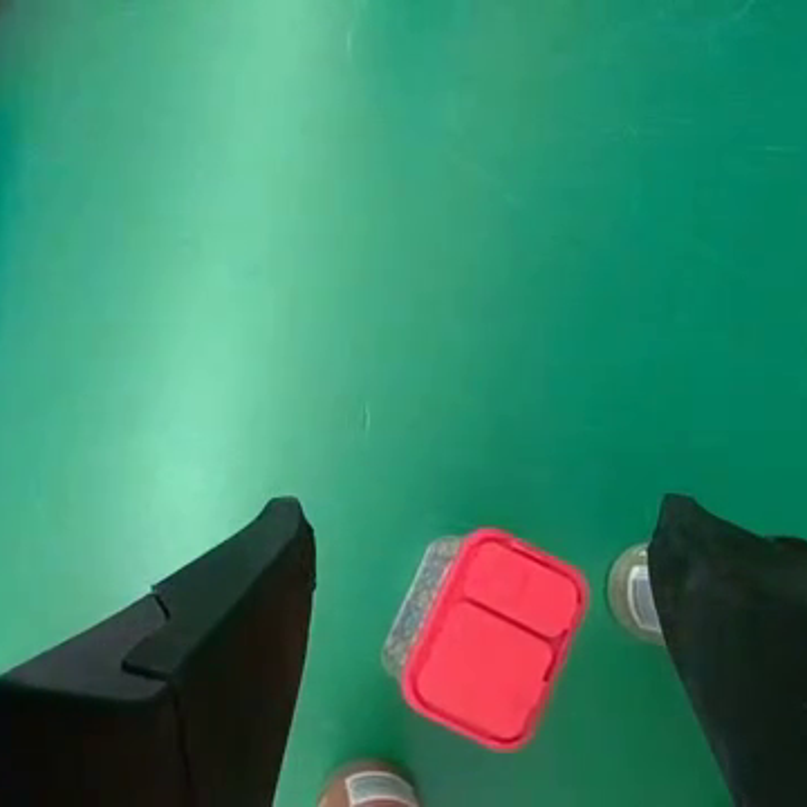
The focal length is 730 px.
(1) Gripper needs to go left or right to reach the red-lidded pack at (487, 639)?
A. right B. left
Solution: A
(2) So how far away from us is the red-lidded pack at (487, 639) in this picture?
A. 24.0cm B. 14.3cm C. 40.1cm D. 67.3cm
Solution: A
(3) I'm the arm. In my wrist camera, how far is the red-lidded pack at (487, 639) above or below where I'm pointing?
A. down: 9.8cm B. up: 9.8cm
Solution: A
